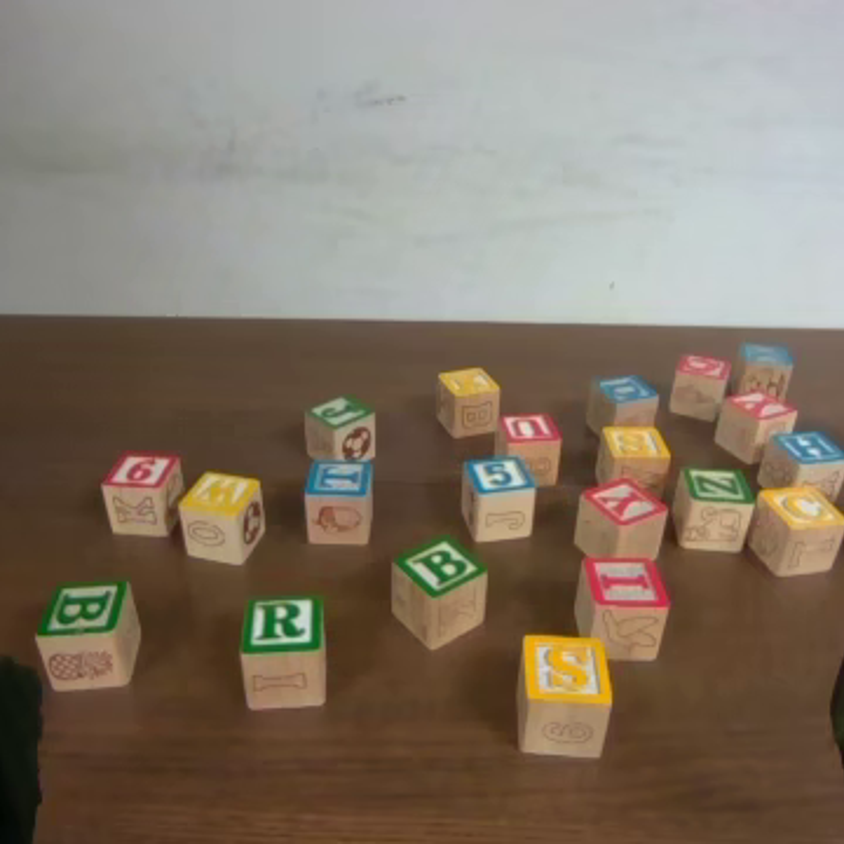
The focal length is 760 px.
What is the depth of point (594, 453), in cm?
45.4
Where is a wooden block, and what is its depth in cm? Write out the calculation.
Location: (92, 629)
Edge pixels: (84, 585), (92, 688)
Size in pixels = √((92 − 84)² + (688 − 585)²) = 103 px
Real size ≈ 4.0 cm
Distance from the camera = focal length × real size / size in pixels = 760 × 4.0 / 103 = 29.5 cm
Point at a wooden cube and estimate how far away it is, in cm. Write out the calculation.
Location: (566, 676)
Edge pixels: (565, 638), (565, 756)
Size in pixels = 756 − 638 = 118 px
Real size ≈ 4.2 cm
Distance from the camera = focal length × real size / size in pixels = 760 × 4.2 / 118 = 27.1 cm
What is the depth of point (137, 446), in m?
0.461
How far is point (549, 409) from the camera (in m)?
0.504
